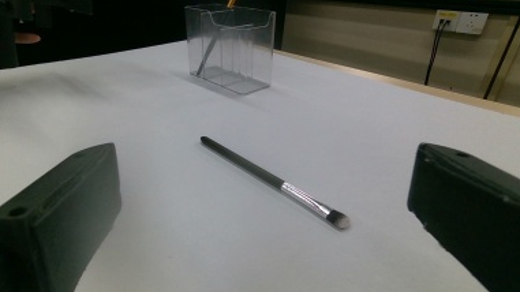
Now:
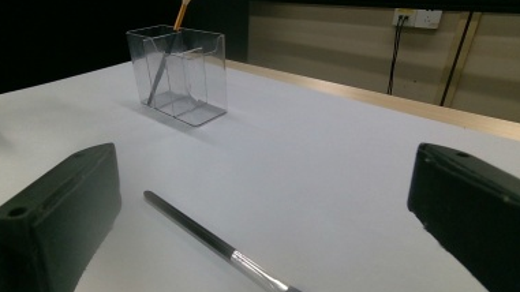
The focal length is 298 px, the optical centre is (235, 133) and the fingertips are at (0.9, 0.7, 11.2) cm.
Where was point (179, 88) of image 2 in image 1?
[226, 63]
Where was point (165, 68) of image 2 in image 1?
[218, 40]
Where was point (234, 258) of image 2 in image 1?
[284, 188]
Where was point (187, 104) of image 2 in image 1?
[233, 77]
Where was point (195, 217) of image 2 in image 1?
[247, 157]
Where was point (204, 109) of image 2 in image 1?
[249, 82]
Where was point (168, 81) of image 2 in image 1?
[217, 55]
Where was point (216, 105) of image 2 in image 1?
[260, 80]
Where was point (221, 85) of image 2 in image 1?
[267, 60]
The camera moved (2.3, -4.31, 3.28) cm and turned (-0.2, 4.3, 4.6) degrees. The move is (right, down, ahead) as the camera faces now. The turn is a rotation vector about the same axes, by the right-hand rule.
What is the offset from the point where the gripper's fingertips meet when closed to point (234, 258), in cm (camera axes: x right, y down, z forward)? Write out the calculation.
Same point in image 1: (284, 188)
Lens distortion: small
With the camera's turn undone = (284, 188) rotated by (0.2, -4.3, -4.6) degrees = (265, 183)
Shift in y = 183 − 258 = -75 px
Pixels from centre = 183 − 133 = 50 px
Depth = (focal length × move down − pixels from centre × move ahead) ÷ shift = (298 × (-4.31) − 50 × 3.28) ÷ (-75) = (-1284.38 − 164) ÷ (-75) = -1448.38 ÷ (-75) = 19.3 cm
Right of the camera = (x − centre x) × depth ÷ focal length = (234 − 235) × 19.3 ÷ 298 = -0.1 cm
Down from the camera = (y − centre y) × depth ÷ focal length = (258 − 133) × 19.3 ÷ 298 = 8.1 cm
From the fingertips = (right, down, depth) − fingertips = (-0.1, 8.1, 19.3) − (0.9, 0.7, 11.2) = (-1.0, 7.4, 8.1) cm
Between the fingers? no
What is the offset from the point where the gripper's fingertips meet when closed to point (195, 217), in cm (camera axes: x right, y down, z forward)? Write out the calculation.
Same point in image 1: (247, 157)
Lens distortion: small
With the camera's turn undone = (247, 157) rotated by (0.2, -4.3, -4.6) degrees = (226, 156)
Shift in y = 156 − 217 = -61 px
Pixels from centre = 156 − 133 = 23 px
Depth = (focal length × move down − pixels from centre × move ahead) ÷ shift = (298 × (-4.31) − 23 × 3.28) ÷ (-61) = (-1284.38 − 75.44) ÷ (-61) = -1359.82 ÷ (-61) = 22.3 cm
Right of the camera = (x − centre x) × depth ÷ focal length = (195 − 235) × 22.3 ÷ 298 = -3.0 cm
Down from the camera = (y − centre y) × depth ÷ focal length = (217 − 133) × 22.3 ÷ 298 = 6.3 cm
From the fingertips = (right, down, depth) − fingertips = (-3.0, 6.3, 22.3) − (0.9, 0.7, 11.2) = (-3.9, 5.6, 11.1) cm
Between the fingers? no
